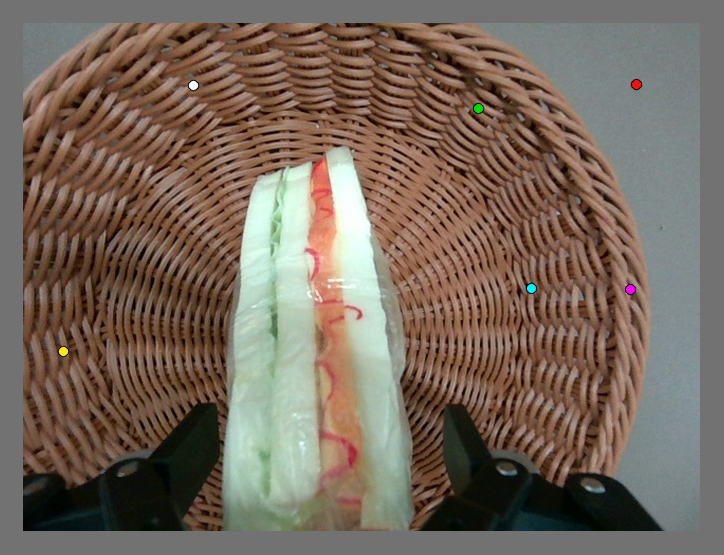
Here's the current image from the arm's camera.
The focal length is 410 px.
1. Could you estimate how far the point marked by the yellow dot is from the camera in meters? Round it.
The point marked by the yellow dot has a depth from the camera of 0.19 m.
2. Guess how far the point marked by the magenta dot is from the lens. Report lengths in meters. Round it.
The point marked by the magenta dot sits 0.17 m from the camera.
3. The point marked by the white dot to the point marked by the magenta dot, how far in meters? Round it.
Measured in 3D, the distance from the point marked by the white dot to the point marked by the magenta dot is 0.21 m.
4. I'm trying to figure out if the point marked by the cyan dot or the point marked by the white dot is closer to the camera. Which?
Comparing the point marked by the cyan dot with the point marked by the white dot, the nearer to the camera is the point marked by the white dot.
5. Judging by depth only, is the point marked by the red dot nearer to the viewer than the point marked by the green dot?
No
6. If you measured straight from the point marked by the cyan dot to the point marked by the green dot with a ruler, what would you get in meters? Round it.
A straight line from the point marked by the cyan dot to the point marked by the green dot would be 0.09 m long.
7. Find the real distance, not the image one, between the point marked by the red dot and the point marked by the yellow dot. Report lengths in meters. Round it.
Measured point to point, the point marked by the red dot and the point marked by the yellow dot are 0.32 m apart.
